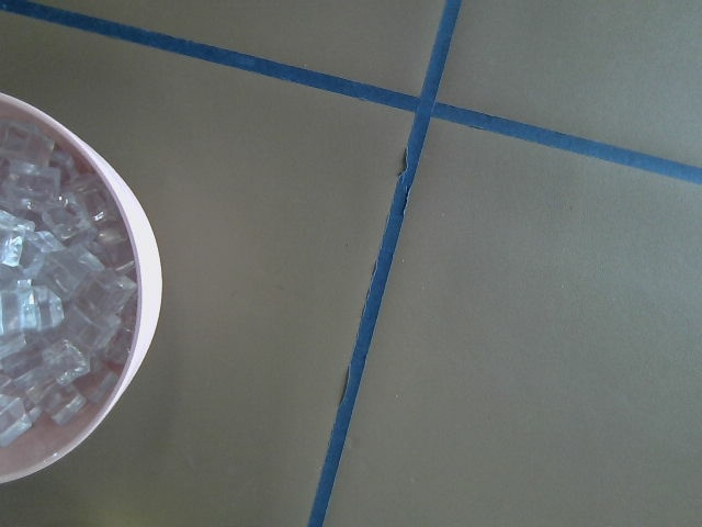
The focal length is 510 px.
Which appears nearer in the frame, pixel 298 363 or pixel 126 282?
pixel 126 282

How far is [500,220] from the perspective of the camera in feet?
1.098

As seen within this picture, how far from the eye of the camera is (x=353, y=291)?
0.341 meters

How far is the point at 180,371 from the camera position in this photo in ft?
1.141

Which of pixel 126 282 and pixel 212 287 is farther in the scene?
pixel 212 287

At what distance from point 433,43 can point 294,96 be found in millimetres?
97

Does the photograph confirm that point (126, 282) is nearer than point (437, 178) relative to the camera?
Yes

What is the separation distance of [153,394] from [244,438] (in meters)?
0.070

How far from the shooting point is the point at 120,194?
251 millimetres

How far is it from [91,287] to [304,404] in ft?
0.504

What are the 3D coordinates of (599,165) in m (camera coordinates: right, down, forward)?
(0.161, -0.063, 0.330)

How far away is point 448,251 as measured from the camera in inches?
13.28

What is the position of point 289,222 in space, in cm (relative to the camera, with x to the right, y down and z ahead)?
(-4.3, -2.6, 34.0)

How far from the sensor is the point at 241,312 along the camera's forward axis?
0.344 m

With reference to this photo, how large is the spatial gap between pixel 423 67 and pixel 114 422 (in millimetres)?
319

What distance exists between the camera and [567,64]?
32.7 centimetres

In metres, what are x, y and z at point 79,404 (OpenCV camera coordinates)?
(-0.158, 0.083, 0.293)

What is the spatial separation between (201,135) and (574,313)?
0.275 meters

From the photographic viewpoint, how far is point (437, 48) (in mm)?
330

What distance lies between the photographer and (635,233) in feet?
1.090

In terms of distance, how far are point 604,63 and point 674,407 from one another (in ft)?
0.761
